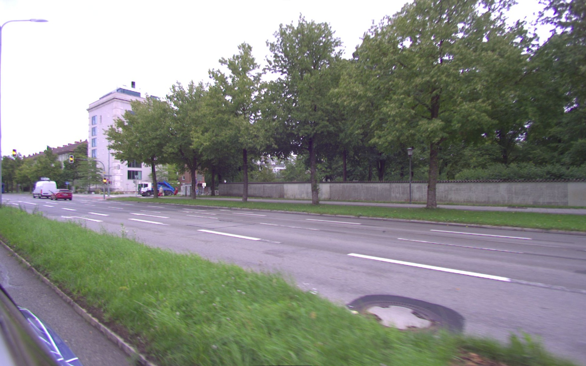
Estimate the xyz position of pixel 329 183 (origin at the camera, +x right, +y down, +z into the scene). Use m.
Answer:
(4.64, 0.17, 34.37)

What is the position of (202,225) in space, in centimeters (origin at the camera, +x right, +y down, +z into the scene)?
(-346, 170, 1227)

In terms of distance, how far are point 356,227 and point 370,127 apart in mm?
9494

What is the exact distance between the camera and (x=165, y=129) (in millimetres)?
28992

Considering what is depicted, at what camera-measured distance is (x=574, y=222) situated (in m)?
11.9

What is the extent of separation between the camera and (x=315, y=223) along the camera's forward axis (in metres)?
13.6

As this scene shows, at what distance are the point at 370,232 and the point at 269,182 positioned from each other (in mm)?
35528

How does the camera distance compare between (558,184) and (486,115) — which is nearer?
(486,115)

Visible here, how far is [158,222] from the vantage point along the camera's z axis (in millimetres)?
13252

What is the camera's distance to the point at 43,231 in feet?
24.3

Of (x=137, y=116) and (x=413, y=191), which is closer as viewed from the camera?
(x=413, y=191)

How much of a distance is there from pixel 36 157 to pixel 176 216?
69612 mm

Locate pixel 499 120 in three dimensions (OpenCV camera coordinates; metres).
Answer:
(9.37, -2.65, 13.51)

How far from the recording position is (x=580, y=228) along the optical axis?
35.9ft

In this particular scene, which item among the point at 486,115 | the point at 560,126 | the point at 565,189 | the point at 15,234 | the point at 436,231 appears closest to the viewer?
the point at 15,234

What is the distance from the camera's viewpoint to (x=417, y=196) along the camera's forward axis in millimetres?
28175

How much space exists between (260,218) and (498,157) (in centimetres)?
3904

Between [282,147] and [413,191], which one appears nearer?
[282,147]

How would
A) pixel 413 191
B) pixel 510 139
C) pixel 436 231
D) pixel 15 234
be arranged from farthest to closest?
pixel 510 139, pixel 413 191, pixel 436 231, pixel 15 234

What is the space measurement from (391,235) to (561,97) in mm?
11000

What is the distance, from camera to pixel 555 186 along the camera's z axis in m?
22.1

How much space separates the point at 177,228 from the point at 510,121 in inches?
678

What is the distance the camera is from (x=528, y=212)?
49.8 feet
